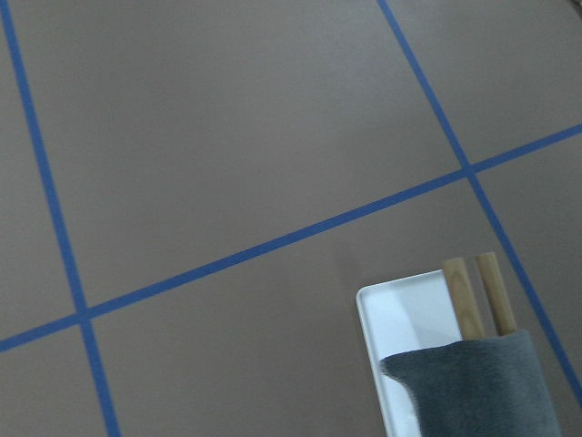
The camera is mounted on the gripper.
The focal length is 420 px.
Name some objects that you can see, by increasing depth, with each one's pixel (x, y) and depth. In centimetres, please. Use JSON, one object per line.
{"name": "dark gray cloth", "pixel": [491, 387], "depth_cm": 26.6}
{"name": "wooden stick", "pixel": [462, 295], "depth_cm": 27.5}
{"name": "wooden stick", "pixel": [487, 265], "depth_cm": 31.3}
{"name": "white tray", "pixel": [406, 314], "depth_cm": 40.2}

